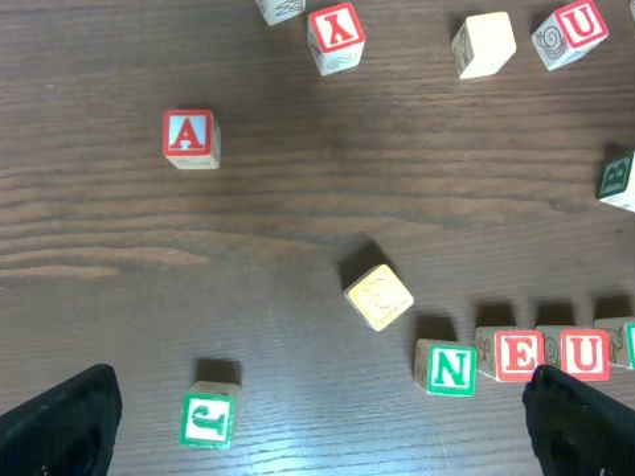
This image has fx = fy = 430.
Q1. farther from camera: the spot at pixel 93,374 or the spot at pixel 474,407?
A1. the spot at pixel 474,407

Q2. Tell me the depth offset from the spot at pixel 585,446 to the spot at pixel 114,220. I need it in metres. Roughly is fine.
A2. about 0.22 m

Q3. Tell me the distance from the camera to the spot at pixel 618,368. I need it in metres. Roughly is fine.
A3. about 0.29 m

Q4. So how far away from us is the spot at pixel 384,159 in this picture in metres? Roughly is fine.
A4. about 0.30 m

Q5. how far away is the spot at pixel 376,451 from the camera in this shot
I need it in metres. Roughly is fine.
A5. about 0.28 m

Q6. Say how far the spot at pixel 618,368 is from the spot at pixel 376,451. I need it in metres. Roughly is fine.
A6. about 0.18 m

